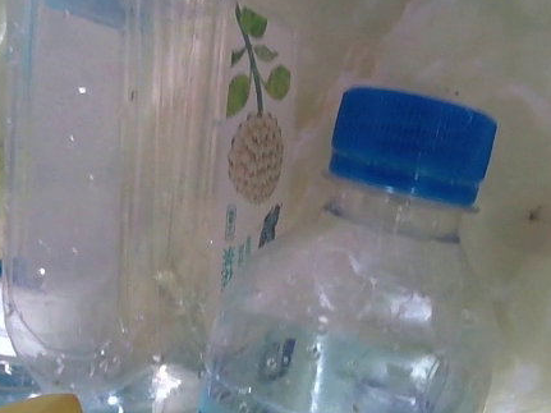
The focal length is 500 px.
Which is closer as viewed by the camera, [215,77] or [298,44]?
[215,77]

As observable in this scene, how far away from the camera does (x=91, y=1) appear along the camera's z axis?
10.9cm

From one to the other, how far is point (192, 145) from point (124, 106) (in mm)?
17

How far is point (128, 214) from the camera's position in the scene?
11.0cm

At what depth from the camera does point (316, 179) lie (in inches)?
5.67

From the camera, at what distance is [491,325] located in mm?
122

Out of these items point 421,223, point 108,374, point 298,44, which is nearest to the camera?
point 421,223

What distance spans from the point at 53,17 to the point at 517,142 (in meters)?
0.111

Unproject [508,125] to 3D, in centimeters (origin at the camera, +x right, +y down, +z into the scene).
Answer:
(5.8, -2.0, 11.9)

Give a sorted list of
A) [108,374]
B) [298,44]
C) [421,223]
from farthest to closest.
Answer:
[298,44] → [108,374] → [421,223]

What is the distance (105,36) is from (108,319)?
2.42 inches

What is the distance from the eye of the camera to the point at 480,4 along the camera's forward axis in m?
0.121

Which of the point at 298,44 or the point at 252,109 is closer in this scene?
the point at 252,109

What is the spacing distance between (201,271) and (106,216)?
0.078ft

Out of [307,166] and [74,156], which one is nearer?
[74,156]

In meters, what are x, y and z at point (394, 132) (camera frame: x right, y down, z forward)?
(0.022, -0.014, 0.090)

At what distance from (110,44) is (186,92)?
0.020 metres

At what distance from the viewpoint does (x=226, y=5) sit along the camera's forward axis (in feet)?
0.343

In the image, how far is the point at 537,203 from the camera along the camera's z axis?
117 mm

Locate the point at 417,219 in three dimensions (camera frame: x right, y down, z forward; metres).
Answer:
(0.028, 0.003, 0.096)

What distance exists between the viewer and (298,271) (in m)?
0.103

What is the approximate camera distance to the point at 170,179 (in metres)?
0.106
